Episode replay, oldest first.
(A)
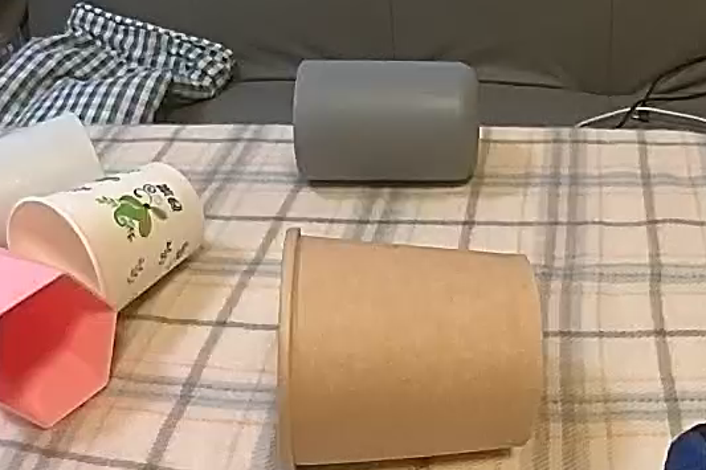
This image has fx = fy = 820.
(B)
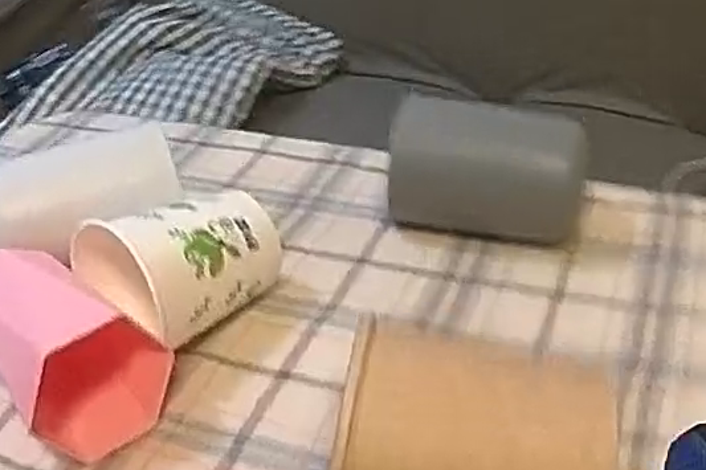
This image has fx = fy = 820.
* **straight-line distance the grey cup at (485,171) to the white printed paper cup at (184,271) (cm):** 16.6
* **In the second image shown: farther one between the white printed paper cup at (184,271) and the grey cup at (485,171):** grey cup
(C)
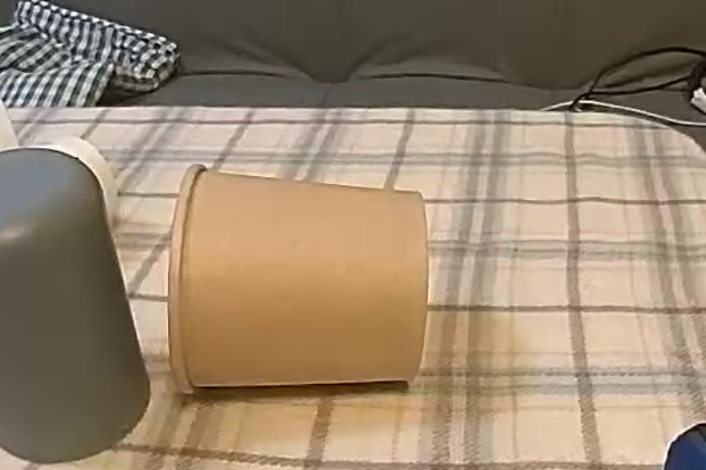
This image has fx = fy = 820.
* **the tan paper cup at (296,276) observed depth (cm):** 27.7
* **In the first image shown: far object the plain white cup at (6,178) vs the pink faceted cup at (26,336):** plain white cup
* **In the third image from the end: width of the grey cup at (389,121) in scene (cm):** 7.2
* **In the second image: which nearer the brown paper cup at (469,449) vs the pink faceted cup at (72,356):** brown paper cup
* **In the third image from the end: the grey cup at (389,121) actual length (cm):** 10.5
